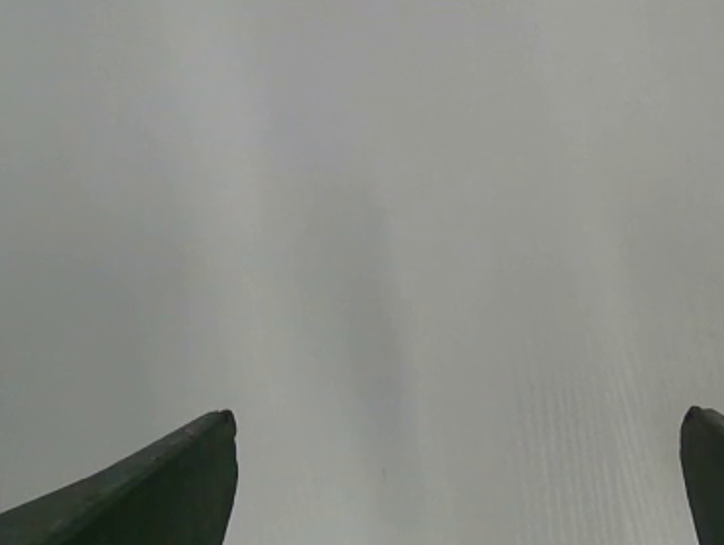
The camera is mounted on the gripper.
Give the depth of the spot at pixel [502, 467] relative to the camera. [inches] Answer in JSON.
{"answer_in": 12.0}

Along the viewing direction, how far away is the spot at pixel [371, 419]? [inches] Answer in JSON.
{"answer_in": 12.5}

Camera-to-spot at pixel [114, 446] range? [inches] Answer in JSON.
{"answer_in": 13.5}

